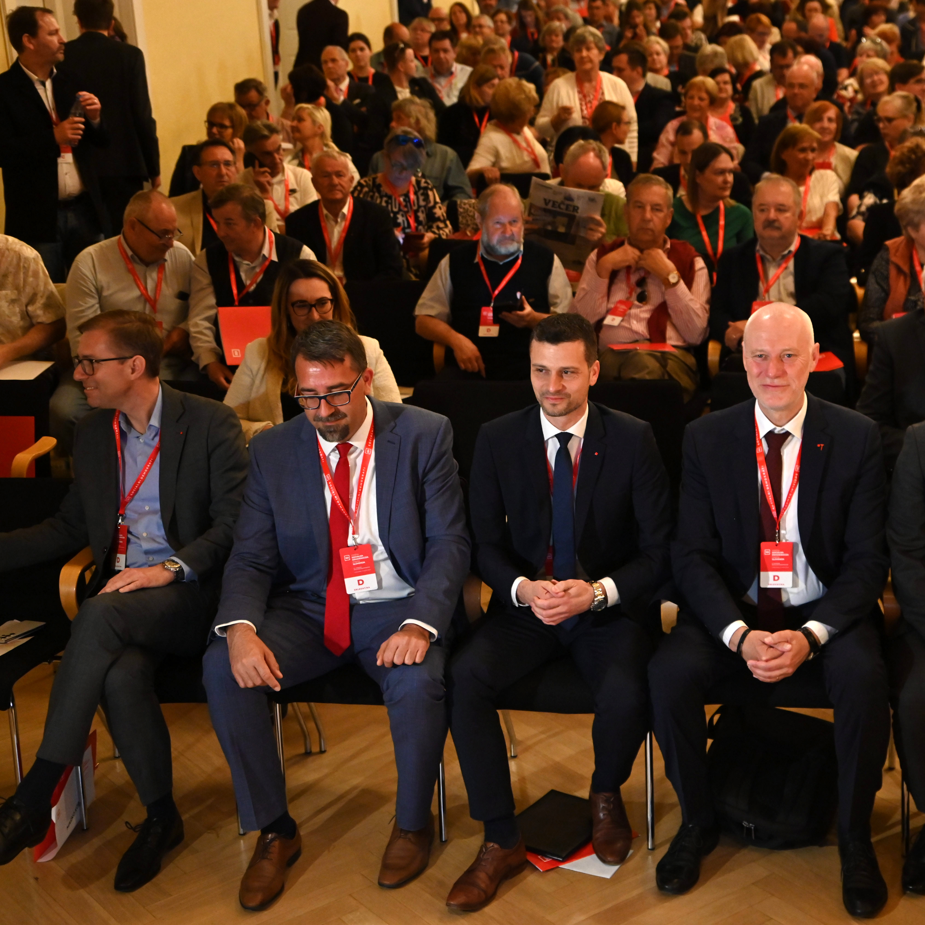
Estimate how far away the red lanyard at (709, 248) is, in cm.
769.5
